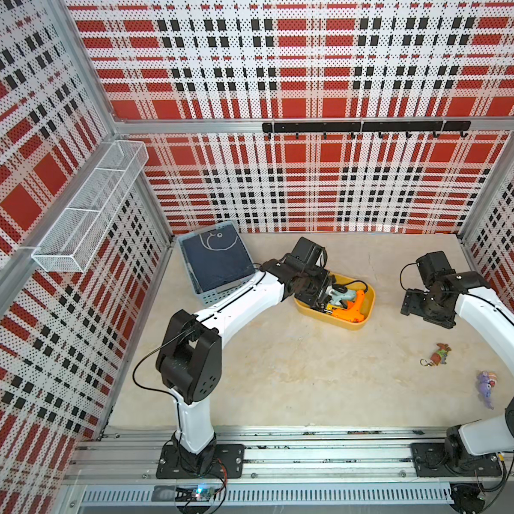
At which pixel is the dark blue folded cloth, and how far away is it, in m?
(216, 258), 1.082 m
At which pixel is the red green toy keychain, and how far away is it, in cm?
(439, 357), 90.4 cm
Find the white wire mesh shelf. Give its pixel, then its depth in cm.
(74, 239), 70.4 cm
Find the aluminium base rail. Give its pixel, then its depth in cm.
(283, 468), 74.2 cm
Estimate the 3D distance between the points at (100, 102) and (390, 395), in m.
1.11
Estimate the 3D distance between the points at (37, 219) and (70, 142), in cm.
22.3
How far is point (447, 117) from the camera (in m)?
0.91
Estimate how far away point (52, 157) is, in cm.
71.4
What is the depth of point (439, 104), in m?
0.89
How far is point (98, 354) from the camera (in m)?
0.86
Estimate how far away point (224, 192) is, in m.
1.14
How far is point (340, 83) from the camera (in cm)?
84.6
